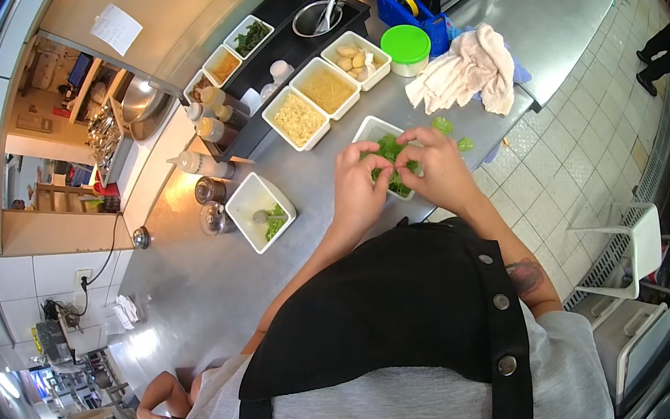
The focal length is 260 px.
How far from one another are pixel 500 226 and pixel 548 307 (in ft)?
0.474

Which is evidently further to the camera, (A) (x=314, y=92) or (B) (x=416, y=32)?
(A) (x=314, y=92)

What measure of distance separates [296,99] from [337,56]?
136mm

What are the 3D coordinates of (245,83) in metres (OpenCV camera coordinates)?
(-0.255, -0.352, 0.640)

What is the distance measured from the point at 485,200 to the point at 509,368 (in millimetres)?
228

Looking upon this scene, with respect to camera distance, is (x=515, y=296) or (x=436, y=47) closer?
(x=515, y=296)

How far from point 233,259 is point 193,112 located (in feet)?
1.252

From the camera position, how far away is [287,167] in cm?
56.7

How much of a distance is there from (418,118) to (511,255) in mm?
333

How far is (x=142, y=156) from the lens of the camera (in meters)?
0.810

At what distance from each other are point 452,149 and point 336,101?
29.4 centimetres

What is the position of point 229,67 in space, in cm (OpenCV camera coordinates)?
(-29.9, -39.6, 60.9)

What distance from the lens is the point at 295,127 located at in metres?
0.541

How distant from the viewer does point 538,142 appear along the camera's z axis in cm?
110.1

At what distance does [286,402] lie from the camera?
0.488 ft

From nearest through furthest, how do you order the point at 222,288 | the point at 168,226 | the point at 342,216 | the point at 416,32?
the point at 342,216 → the point at 416,32 → the point at 222,288 → the point at 168,226

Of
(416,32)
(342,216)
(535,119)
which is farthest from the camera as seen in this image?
(535,119)

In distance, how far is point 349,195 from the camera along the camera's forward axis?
1.094 ft

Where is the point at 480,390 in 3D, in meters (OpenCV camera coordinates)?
(0.095, 0.121, 0.121)

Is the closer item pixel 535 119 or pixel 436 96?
pixel 436 96

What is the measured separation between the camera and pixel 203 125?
0.472 meters

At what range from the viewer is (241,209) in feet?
1.883

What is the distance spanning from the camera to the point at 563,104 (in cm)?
102.2
